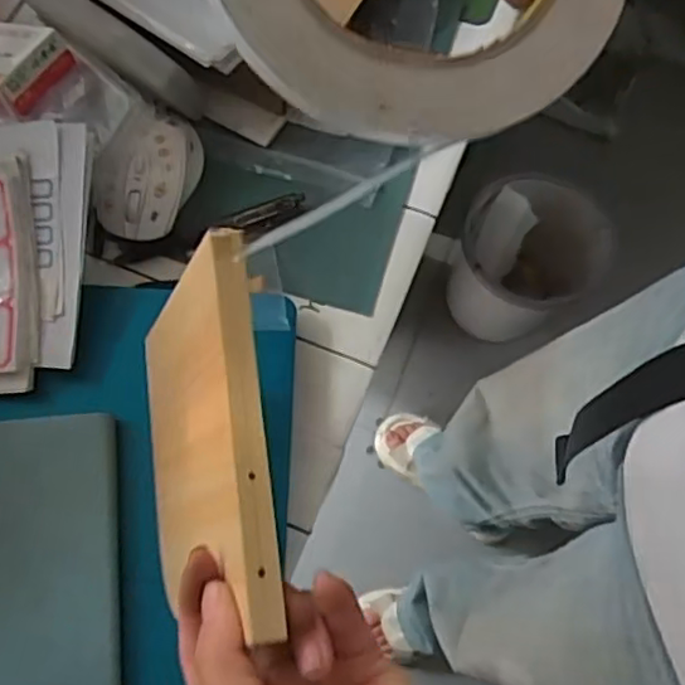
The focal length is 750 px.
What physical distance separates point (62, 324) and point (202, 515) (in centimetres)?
19.3

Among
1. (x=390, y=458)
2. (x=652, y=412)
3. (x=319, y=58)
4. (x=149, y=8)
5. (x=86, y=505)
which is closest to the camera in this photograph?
(x=319, y=58)

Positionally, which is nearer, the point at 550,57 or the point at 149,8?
the point at 550,57

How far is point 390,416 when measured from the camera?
3.907 ft

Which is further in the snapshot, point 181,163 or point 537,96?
point 181,163

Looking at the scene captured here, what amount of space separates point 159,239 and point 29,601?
9.22 inches

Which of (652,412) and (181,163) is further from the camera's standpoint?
(181,163)

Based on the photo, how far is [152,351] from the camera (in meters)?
0.391

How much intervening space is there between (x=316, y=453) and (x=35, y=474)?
165mm

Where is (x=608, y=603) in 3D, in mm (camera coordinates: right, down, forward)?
(149, 147, 443)

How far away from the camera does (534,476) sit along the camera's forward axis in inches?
27.30

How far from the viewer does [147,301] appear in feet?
1.542

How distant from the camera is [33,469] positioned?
0.407 metres

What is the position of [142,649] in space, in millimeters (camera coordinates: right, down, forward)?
(-109, 167, 407)

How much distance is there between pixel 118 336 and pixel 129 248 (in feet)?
0.230

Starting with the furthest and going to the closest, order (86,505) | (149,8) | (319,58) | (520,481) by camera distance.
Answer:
1. (520,481)
2. (149,8)
3. (86,505)
4. (319,58)

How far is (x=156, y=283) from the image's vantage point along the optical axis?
48.4 cm

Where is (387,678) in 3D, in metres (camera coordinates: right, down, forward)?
(0.015, 0.116, 0.267)

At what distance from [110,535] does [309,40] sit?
0.310 metres

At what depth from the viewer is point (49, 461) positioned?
16.15 inches

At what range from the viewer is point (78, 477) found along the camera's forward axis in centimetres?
41.2

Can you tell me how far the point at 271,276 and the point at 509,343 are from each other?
0.828m

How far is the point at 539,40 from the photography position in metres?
0.205
